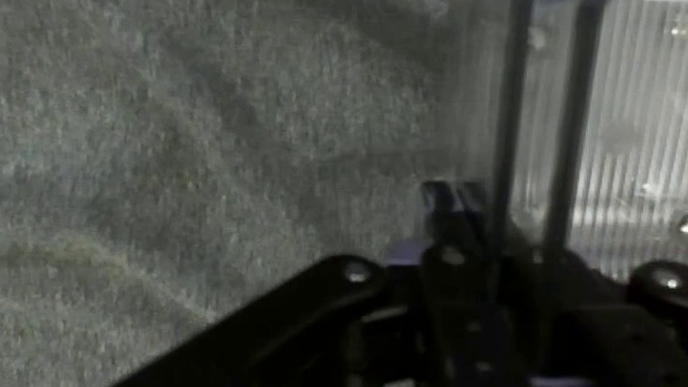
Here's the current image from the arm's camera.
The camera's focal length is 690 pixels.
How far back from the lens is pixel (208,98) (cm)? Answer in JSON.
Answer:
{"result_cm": 24.1}
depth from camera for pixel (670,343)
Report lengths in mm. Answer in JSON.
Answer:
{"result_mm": 97}
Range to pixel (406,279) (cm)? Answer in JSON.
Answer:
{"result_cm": 12.9}
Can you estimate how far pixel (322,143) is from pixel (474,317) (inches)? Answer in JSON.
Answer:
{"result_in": 6.1}
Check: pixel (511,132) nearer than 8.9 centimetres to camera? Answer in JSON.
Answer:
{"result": false}
